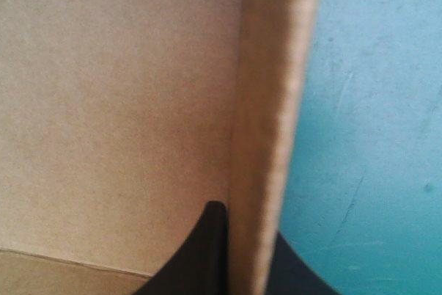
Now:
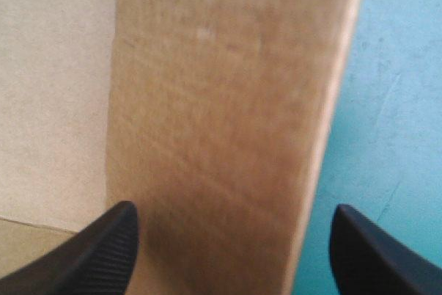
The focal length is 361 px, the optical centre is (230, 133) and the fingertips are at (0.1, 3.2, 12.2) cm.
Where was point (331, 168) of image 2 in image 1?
[295, 169]
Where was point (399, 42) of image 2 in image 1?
[348, 40]
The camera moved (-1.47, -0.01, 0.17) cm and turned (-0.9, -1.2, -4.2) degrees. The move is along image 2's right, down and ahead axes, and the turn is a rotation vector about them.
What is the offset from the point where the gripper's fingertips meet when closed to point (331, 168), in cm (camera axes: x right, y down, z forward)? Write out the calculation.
In image 1: (295, 169)
Lens distortion: small
Corrected for the turn = (295, 169) rotated by (0.9, 1.2, 4.2) degrees = (300, 168)
Parallax in x = 300 - 331 = -31 px
Pixels from centre = 300 - 230 = 70 px
Depth = (focal length * move right - pixels from centre * move ahead) / parallax = (361 * (-1.47) - 70 * 0.17) / (-31) = (-530.67 - 11.9) / (-31) = -542.57 / (-31) = 17.5 cm
Right of the camera = (x - centre x) * depth / focal length = (331 - 230) * 17.5 / 361 = 4.9 cm
Down from the camera = (y - centre y) * depth / focal length = (168 - 133) * 17.5 / 361 = 1.7 cm
From the fingertips = (right, down, depth) - fingertips = (4.9, 1.7, 17.5) - (0.1, 3.2, 12.2) = (4.8, -1.5, 5.3) cm
Would the fingertips close on that exact spot? no
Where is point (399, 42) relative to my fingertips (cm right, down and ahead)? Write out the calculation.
In image 1: (348, 40)
Lens distortion: small
Corrected for the turn = (348, 40) rotated by (0.9, 1.2, 4.2) degrees = (364, 43)
Parallax in x = 364 - 399 = -35 px
Pixels from centre = 364 - 230 = 134 px
Depth = (focal length * move right - pixels from centre * move ahead) / parallax = (361 * (-1.47) - 134 * 0.17) / (-35) = (-530.67 - 22.78) / (-35) = -553.45 / (-35) = 15.8 cm
Right of the camera = (x - centre x) * depth / focal length = (399 - 230) * 15.8 / 361 = 7.4 cm
Down from the camera = (y - centre y) * depth / focal length = (42 - 133) * 15.8 / 361 = -4.0 cm
From the fingertips = (right, down, depth) - fingertips = (7.4, -4.0, 15.8) - (0.1, 3.2, 12.2) = (7.3, -7.2, 3.6) cm
Would the fingertips close on that exact spot? no
